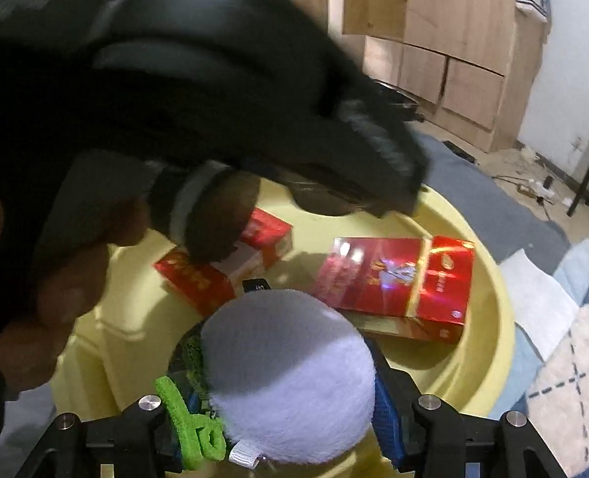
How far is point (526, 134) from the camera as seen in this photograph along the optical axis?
1.455 metres

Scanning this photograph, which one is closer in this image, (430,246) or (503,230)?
(430,246)

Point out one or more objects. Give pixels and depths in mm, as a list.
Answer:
- white plush ball [290, 378]: 86 mm

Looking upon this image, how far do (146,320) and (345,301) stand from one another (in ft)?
0.415

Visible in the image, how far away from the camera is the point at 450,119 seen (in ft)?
5.040

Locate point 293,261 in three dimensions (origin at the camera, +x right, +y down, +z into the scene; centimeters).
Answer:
(-0.1, 1.5, 20.8)

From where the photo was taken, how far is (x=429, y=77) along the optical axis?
152.6cm

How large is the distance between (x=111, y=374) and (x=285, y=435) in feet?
0.401

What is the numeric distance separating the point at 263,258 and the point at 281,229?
0.023 m

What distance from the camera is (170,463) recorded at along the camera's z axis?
0.190ft

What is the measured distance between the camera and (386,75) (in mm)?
1835

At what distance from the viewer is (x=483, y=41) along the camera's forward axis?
43.79 inches

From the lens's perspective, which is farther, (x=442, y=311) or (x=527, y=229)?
(x=527, y=229)

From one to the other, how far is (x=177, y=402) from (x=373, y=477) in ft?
0.313

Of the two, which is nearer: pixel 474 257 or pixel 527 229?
pixel 474 257

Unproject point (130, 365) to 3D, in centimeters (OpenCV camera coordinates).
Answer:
(-9.8, 7.3, 15.2)

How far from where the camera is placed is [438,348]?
153mm

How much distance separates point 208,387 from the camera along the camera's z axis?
0.089 metres
